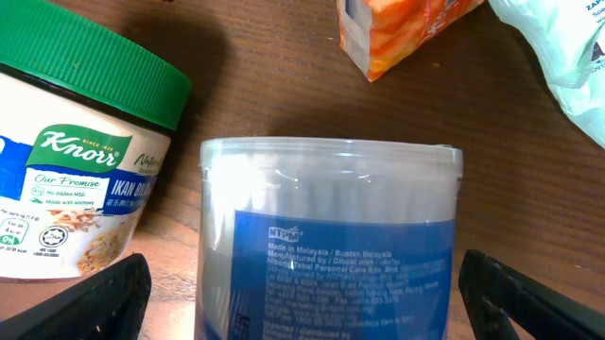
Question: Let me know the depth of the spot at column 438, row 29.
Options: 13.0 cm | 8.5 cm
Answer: 13.0 cm

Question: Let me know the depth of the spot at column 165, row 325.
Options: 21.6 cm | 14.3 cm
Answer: 14.3 cm

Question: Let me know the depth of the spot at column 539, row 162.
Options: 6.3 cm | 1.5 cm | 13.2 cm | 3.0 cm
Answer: 13.2 cm

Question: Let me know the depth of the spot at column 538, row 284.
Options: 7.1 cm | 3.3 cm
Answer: 7.1 cm

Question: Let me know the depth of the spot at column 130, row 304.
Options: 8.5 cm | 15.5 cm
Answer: 8.5 cm

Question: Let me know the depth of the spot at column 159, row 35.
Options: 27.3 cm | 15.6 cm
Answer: 15.6 cm

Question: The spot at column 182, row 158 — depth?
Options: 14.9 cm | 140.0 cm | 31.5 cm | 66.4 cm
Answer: 14.9 cm

